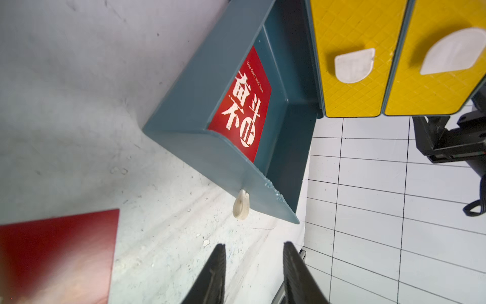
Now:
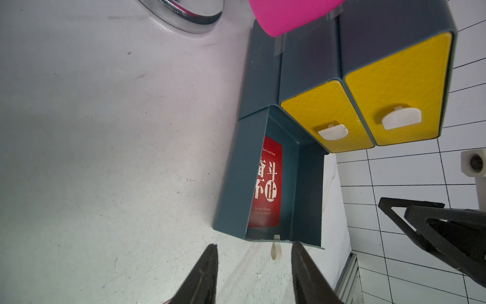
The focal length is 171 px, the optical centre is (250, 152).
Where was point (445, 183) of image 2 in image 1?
[404, 193]
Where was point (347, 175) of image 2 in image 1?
[316, 169]
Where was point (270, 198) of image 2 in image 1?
[245, 142]
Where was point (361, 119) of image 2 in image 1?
[397, 50]
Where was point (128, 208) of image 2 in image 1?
out of view
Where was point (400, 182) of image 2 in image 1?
[365, 185]
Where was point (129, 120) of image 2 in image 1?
out of view
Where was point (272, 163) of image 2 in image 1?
[257, 99]
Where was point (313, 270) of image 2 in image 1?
on the gripper
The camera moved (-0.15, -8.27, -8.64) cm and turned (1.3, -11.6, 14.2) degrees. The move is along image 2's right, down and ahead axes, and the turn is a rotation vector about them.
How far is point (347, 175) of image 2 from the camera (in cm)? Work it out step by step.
Same point in image 1: (316, 169)
Lens distortion: small
Without the rotation = (316, 169) rotated by (-1.3, 11.6, -14.2) degrees = (363, 152)
Shift in y = 152 - 175 = -23 px
Pixels from centre = 152 - 152 = 0 px
Depth = (focal length * move down - pixels from centre * move ahead) / shift = (171 * (-8.27) - 0 * (-8.64)) / (-23) = (-1414.17 - 0) / (-23) = -1414.17 / (-23) = 61.5 cm
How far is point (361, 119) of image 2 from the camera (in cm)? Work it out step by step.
Same point in image 1: (397, 50)
Lens distortion: small, but non-square pixels can throw off triangulation
Depth by eye: about 22.1 cm
